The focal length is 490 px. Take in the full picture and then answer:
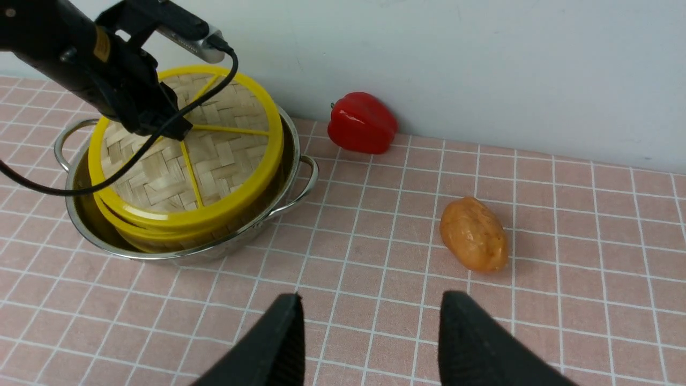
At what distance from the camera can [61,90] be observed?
0.83m

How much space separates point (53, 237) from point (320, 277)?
357mm

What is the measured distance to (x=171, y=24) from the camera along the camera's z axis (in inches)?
17.49

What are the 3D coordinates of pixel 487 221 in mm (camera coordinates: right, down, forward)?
(147, 21, 532)

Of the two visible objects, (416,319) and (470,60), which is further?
(470,60)

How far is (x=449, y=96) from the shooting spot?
2.105 ft

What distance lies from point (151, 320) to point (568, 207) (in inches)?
20.24

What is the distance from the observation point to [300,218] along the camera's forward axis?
0.62m

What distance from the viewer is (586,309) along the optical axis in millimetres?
524

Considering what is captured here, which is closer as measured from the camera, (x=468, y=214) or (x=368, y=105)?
(x=468, y=214)

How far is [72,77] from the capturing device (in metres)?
0.39

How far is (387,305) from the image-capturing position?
1.781 feet

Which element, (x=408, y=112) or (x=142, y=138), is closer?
(x=142, y=138)

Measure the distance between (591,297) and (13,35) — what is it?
1.878ft

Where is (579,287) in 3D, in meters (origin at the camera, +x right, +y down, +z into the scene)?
(0.250, 0.094, 0.541)

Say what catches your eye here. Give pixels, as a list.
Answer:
- pot (308, 166)

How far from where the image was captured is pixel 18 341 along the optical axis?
545 millimetres

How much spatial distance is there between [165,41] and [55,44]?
1.156 ft
